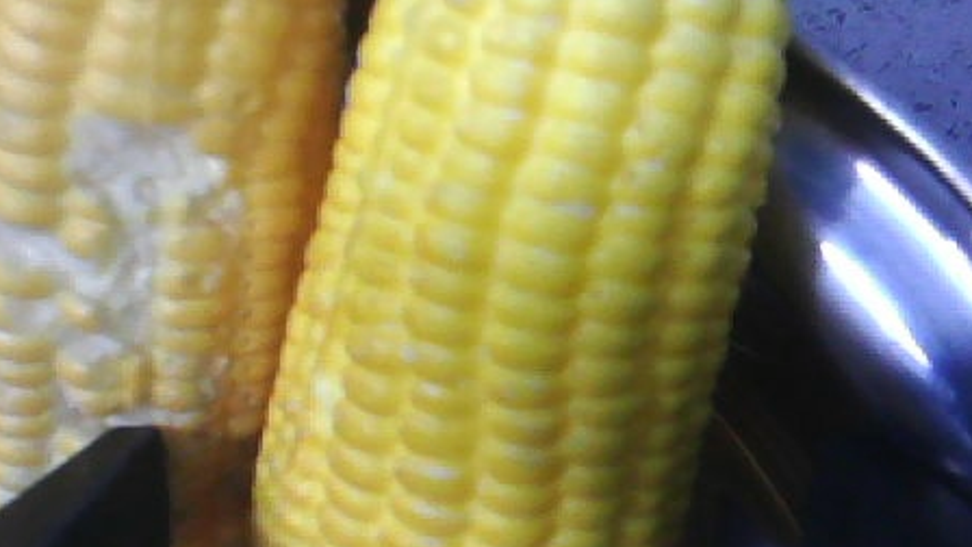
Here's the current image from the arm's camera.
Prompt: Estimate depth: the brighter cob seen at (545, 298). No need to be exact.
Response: 94 mm.

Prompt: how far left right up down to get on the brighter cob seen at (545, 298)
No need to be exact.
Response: Right by 3 mm and up by 33 mm.

